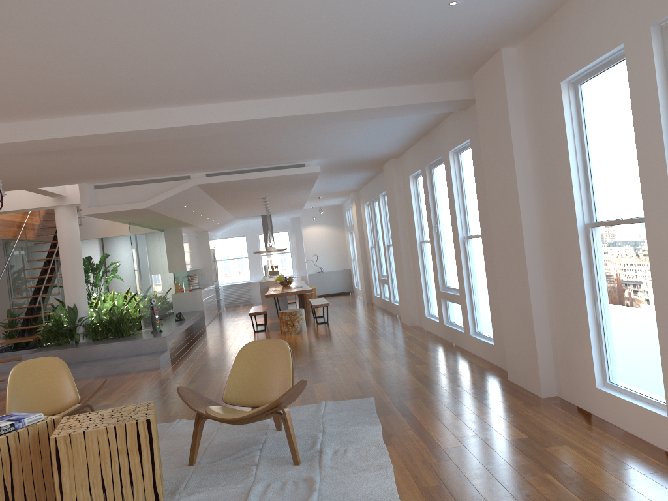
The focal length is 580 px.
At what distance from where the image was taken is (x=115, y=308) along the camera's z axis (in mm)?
9872

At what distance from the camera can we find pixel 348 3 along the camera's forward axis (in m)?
3.41

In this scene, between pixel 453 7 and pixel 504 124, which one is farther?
pixel 504 124

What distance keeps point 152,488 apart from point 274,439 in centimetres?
116

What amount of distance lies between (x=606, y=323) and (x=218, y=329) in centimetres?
921

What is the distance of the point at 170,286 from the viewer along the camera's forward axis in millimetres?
13036

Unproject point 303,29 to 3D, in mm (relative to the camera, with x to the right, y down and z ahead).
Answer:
(-199, -1423, 3716)

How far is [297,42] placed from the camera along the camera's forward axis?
3.94 metres

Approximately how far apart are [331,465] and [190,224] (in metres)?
9.48

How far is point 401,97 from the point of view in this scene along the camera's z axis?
17.6ft

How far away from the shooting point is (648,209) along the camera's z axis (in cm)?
321

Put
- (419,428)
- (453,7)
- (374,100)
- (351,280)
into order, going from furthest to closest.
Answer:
(351,280)
(374,100)
(419,428)
(453,7)

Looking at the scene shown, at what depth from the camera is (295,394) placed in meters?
3.93

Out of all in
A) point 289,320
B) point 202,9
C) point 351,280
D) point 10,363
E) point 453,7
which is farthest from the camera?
point 351,280

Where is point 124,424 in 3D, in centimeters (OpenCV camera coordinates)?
(-119, 99, 330)

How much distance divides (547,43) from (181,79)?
8.90ft

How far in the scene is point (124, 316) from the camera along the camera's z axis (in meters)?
9.20

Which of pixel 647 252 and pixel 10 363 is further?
pixel 10 363

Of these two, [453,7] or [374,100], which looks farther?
[374,100]

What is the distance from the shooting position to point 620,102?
3.55 metres

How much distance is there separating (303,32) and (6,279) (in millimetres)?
12316

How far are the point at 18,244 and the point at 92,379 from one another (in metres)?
4.74

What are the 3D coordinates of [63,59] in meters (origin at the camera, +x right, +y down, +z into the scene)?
(-1.75, -1.24, 3.75)
